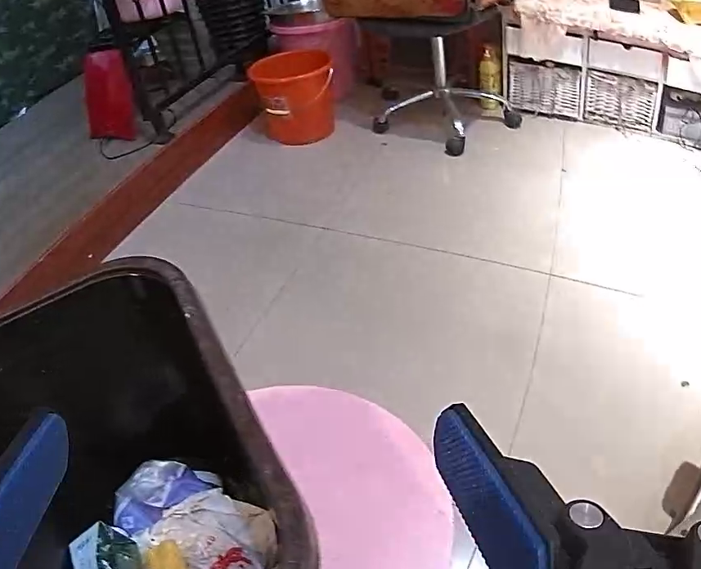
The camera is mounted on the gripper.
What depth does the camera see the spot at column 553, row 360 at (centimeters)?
93.1 cm
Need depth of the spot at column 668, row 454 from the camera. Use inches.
29.6 in
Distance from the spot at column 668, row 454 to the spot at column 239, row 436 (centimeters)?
86.6 cm
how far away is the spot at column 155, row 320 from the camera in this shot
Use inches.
13.6 in
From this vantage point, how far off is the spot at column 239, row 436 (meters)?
0.223 m
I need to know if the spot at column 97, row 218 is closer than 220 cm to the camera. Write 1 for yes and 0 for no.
1
